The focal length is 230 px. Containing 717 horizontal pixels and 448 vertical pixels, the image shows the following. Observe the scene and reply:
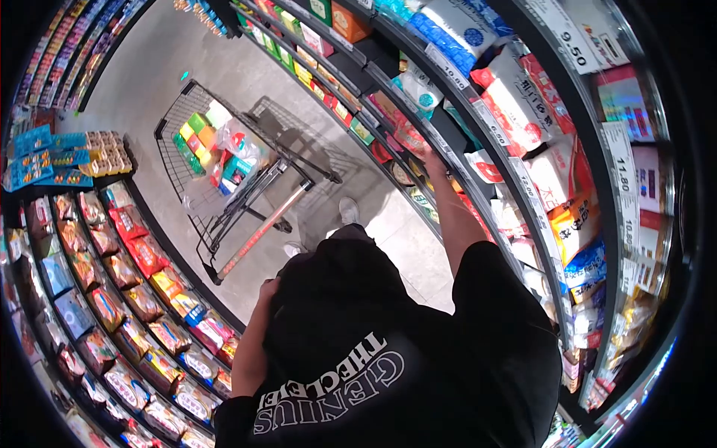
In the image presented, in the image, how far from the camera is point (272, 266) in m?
1.460

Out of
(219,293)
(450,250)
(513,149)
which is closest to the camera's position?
(513,149)

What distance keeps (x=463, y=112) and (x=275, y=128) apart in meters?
1.282

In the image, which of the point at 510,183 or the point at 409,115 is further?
the point at 409,115

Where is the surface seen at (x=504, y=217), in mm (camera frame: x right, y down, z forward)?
(442, 19, 536)

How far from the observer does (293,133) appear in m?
1.394

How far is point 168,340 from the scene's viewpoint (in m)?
0.895

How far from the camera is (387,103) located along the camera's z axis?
28.85 inches

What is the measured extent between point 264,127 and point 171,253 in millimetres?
1203

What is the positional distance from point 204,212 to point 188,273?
103.6 centimetres

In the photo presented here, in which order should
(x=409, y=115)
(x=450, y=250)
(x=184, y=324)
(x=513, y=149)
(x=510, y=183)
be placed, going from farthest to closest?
1. (x=184, y=324)
2. (x=409, y=115)
3. (x=450, y=250)
4. (x=510, y=183)
5. (x=513, y=149)

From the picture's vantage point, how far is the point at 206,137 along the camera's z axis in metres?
0.830

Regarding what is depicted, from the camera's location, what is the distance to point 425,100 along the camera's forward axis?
0.475 metres

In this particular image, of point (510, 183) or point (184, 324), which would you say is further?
point (184, 324)

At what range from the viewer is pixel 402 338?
0.758 feet

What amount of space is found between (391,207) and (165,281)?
169.4cm

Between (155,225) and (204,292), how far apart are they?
69.2 cm

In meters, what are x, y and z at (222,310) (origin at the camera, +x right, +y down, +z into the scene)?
(-0.957, 0.769, 1.459)

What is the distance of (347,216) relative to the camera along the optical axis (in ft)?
4.465

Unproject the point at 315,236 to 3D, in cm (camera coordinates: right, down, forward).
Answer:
(-21.0, 16.7, 149.7)

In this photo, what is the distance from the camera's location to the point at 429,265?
1.500 metres

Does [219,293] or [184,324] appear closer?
[184,324]

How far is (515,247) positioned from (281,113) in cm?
146.1
